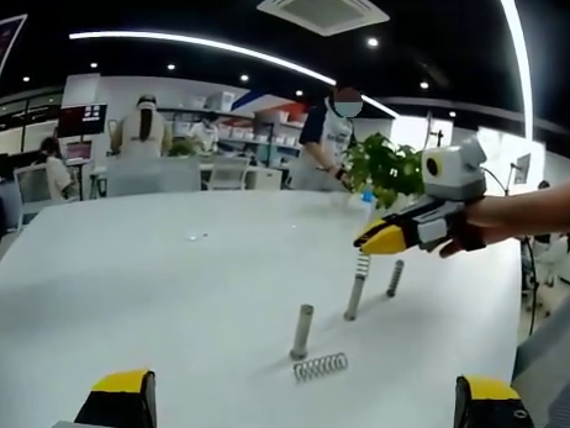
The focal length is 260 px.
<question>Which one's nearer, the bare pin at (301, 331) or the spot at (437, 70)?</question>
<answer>The bare pin at (301, 331), by the look of it.</answer>
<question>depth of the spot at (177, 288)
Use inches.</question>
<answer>Around 12.6in.</answer>
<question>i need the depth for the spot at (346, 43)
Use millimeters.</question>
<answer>Roughly 3568mm.</answer>
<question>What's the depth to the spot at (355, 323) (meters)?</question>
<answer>About 0.283m from the camera.</answer>
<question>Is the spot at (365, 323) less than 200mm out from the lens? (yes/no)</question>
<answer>no</answer>
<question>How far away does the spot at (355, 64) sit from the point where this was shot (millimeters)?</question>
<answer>I'd say 4169mm.</answer>
